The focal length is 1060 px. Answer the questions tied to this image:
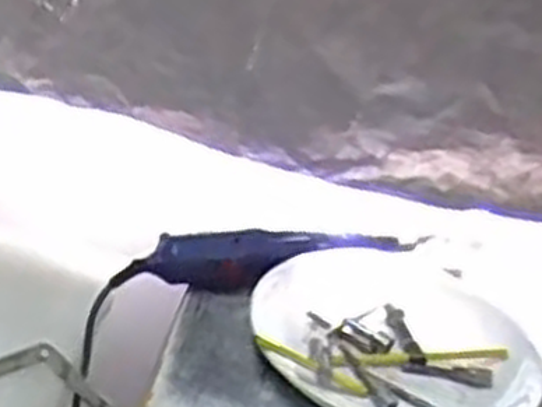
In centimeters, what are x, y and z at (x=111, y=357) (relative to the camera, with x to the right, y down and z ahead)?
(-11.9, 11.5, 78.3)

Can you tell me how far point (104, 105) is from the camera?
869 mm

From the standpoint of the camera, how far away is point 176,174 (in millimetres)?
903

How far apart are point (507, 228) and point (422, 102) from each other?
128 mm

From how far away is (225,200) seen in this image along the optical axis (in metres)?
0.908

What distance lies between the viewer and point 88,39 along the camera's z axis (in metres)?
0.852

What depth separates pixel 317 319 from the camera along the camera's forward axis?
0.788 metres

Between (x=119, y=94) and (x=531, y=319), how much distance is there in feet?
1.258

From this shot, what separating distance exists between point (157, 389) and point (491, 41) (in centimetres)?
32.4

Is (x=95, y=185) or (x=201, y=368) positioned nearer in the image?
(x=201, y=368)

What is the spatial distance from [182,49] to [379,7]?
0.522ft

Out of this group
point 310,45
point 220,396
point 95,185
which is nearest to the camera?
point 220,396

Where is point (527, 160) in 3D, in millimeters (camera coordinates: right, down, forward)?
(183, -30, 810)

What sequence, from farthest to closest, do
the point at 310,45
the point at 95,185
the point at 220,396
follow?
the point at 95,185 → the point at 310,45 → the point at 220,396

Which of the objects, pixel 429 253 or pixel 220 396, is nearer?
pixel 220 396

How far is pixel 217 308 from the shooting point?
2.614ft

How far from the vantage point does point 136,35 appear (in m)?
0.842

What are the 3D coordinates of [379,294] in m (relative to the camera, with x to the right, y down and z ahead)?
(0.080, 0.068, 0.812)

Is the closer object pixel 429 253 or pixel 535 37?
pixel 535 37

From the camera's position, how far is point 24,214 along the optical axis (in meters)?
0.994

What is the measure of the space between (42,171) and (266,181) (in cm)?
21.8

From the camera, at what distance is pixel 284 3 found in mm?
793

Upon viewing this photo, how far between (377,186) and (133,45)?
221mm
